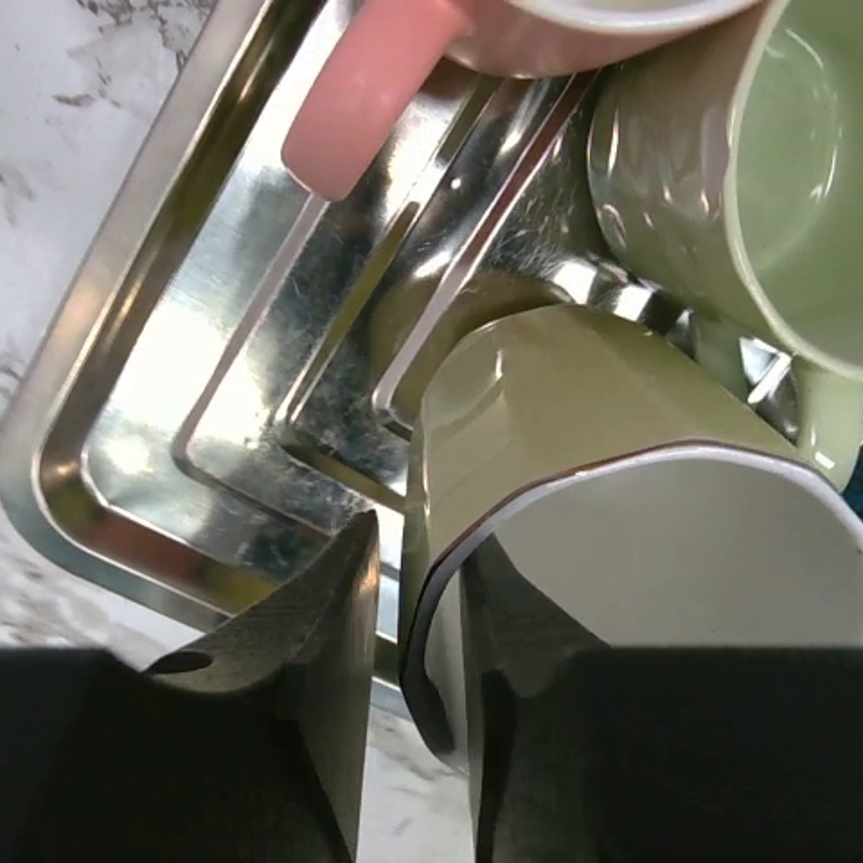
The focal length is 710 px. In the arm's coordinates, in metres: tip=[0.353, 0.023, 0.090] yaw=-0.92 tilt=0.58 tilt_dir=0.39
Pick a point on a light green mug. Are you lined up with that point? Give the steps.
Light green mug: at (802, 162)
Spot straight below the gripper: (390, 427)
Offset right in the picture: about 0.121 m
Offset up in the picture: about 0.078 m
Picture right, in the arm's axes = (cos(yaw), sin(yaw)) = (cos(-0.92), sin(-0.92)) = (0.606, -0.796)
Picture up, in the arm's axes = (-sin(yaw), cos(yaw)) = (0.796, 0.606)
Move = offset right * picture right + offset up * picture up = 0.121 * (0.606, -0.796) + 0.078 * (0.796, 0.606) = (0.135, -0.049) m
Target = tip + move = (0.353, 0.023) + (0.135, -0.049) = (0.488, -0.026) m
Length of the move = sqrt(0.135^2 + (-0.049)^2) = 0.144 m
Lined up (within 0.02 m)? 0.144 >= 0.02, so no
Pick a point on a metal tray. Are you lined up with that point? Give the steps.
Metal tray: at (213, 409)
Spot straight below the gripper: (390, 427)
Offset right in the picture: about -0.053 m
Offset up in the picture: about 0.009 m
Picture right, in the arm's axes = (cos(yaw), sin(yaw)) = (cos(-0.92), sin(-0.92)) = (0.606, -0.796)
Picture up, in the arm's axes = (-sin(yaw), cos(yaw)) = (0.796, 0.606)
Move = offset right * picture right + offset up * picture up = -0.053 * (0.606, -0.796) + 0.009 * (0.796, 0.606) = (-0.025, 0.048) m
Target = tip + move = (0.353, 0.023) + (-0.025, 0.048) = (0.328, 0.071) m
Length of the move = sqrt((-0.025)^2 + 0.048^2) = 0.054 m
Lined up (within 0.02 m)? 0.054 >= 0.02, so no
